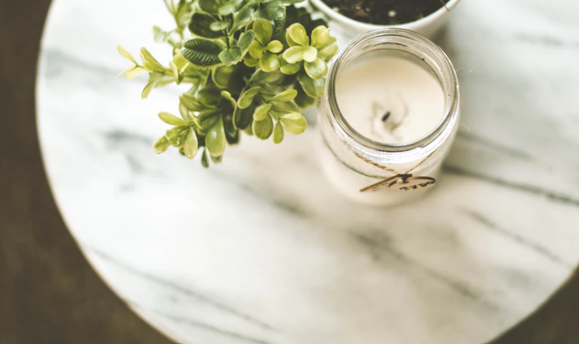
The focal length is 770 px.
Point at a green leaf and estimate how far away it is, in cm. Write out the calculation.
Pixel: (201, 53)
Edges: (183, 47), (220, 60)
Span in pixels = √((220 − 183)² + (60 − 47)²) = 39 px
True span ≈ 2.2 cm
Distance = focal length × true span ÷ span in pixels = 770 × 2.2 ÷ 39 = 43.4 cm
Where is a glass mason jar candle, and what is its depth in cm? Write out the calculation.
Pixel: (387, 116)
Edges: (370, 203), (405, 30)
Span in pixels = √((405 − 370)² + (203 − 30)²) = 177 px
True span ≈ 11.1 cm
Distance = focal length × true span ÷ span in pixels = 770 × 11.1 ÷ 177 = 48.3 cm
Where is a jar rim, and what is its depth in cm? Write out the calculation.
Pixel: (440, 73)
Edges: (328, 112), (454, 69)
Span in pixels = √((454 − 328)² + (112 − 69)²) = 133 px
True span ≈ 7.7 cm
Distance = focal length × true span ÷ span in pixels = 770 × 7.7 ÷ 133 = 44.6 cm
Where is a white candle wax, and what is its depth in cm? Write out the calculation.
Pixel: (390, 100)
Edges: (337, 89), (444, 111)
Span in pixels = √((444 − 337)² + (111 − 89)²) = 109 px
True span ≈ 6.9 cm
Distance = focal length × true span ÷ span in pixels = 770 × 6.9 ÷ 109 = 48.7 cm
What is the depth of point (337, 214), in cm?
55.9
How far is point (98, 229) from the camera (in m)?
0.575
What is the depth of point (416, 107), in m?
0.487
